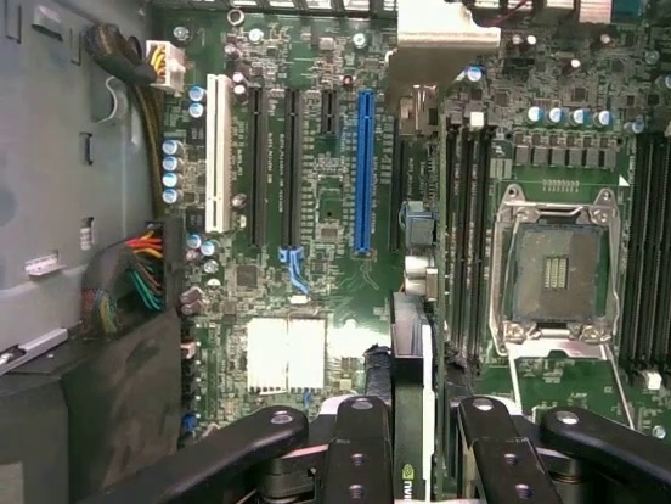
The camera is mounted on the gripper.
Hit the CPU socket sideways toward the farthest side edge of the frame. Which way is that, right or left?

left

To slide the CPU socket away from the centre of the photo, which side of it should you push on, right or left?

left

